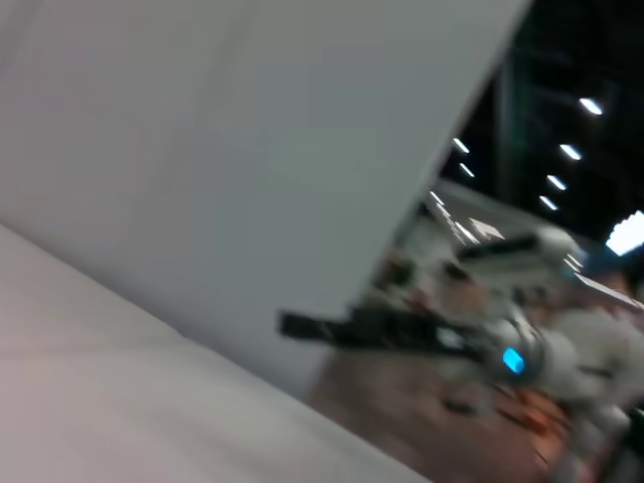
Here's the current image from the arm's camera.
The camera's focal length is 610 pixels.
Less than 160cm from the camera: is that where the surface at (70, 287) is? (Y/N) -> Y
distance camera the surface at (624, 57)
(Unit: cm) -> About 398.7cm
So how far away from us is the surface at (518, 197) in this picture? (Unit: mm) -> About 4831mm
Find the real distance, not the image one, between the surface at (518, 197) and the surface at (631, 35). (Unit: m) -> About 1.412m
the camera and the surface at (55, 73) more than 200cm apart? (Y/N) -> N
